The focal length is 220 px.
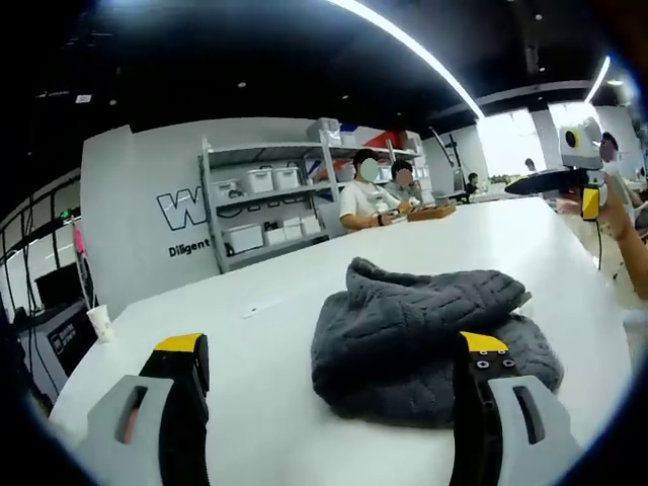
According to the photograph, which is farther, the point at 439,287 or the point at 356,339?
the point at 439,287

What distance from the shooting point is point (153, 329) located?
34.5 centimetres

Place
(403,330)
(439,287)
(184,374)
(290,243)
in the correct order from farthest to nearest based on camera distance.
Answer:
(290,243) > (439,287) > (403,330) > (184,374)

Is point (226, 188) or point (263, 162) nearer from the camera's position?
point (226, 188)

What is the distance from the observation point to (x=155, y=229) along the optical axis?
73.24 inches

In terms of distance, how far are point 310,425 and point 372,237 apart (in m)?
0.94

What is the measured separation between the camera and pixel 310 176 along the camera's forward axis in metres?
3.19

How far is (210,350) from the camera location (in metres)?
0.26

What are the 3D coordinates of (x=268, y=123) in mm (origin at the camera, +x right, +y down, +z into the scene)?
(-902, -1816, 2811)

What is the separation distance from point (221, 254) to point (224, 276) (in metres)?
1.17

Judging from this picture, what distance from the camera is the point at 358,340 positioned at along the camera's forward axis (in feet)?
0.46

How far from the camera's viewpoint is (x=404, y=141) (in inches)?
189.48

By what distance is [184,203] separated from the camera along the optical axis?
210.7 cm

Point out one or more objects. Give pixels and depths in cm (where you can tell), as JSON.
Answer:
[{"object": "white table", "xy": [304, 274]}, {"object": "paper cup", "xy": [100, 322]}, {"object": "grey towel", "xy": [430, 339], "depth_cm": 13.4}]

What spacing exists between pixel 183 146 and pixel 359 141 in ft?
10.90

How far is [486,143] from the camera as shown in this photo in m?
4.17

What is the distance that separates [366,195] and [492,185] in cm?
258.7

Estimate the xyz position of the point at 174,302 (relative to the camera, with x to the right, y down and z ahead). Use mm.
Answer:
(-507, 197, 555)
